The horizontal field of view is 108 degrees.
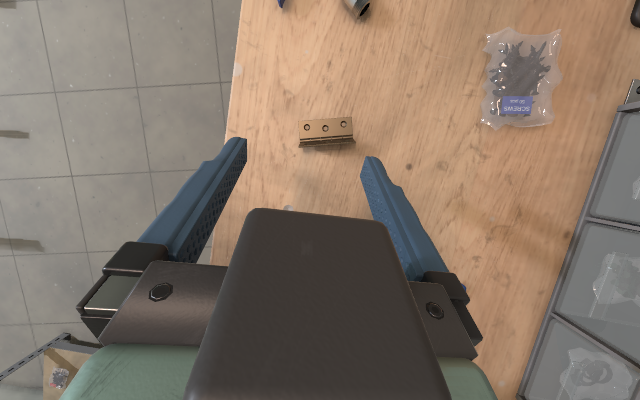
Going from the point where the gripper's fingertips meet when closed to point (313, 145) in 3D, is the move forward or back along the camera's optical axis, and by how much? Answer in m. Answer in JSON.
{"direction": "forward", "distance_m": 0.096}

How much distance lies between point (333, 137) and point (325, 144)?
2.4 centimetres

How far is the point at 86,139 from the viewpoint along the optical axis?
3.805ft

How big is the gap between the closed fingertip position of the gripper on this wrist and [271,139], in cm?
13.8

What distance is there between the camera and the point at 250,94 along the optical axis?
0.280 metres

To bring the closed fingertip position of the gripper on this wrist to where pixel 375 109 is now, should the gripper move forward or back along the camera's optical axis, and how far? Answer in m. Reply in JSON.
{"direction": "forward", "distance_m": 0.114}

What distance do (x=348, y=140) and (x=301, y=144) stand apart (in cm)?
5.4

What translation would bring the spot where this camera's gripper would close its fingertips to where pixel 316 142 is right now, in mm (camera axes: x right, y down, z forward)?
(5, -37, 108)

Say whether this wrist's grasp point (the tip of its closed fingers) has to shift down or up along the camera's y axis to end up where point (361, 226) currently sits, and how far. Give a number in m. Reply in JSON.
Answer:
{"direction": "down", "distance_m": 0.035}

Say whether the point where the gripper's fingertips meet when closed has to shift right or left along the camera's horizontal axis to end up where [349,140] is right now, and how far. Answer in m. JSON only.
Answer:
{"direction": "right", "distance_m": 0.043}

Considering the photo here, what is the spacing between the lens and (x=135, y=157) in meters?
1.169

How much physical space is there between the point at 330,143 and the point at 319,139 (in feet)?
0.080

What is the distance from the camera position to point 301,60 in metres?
0.274

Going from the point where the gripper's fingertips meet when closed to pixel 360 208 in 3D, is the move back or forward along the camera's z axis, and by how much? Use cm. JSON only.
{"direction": "forward", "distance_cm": 13.2}

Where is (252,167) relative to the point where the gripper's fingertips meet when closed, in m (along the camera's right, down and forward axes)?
(-0.074, -0.011, 0.126)

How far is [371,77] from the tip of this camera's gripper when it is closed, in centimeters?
17.2

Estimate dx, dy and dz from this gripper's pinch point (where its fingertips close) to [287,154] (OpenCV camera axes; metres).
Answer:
(-0.030, -0.026, 0.123)

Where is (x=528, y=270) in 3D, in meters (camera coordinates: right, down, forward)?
(0.270, 0.091, 0.306)

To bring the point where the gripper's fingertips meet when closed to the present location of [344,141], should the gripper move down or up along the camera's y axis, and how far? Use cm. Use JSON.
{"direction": "up", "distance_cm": 3.8}

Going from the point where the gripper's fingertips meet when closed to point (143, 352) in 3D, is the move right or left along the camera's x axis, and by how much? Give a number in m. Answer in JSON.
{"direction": "left", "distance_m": 0.023}
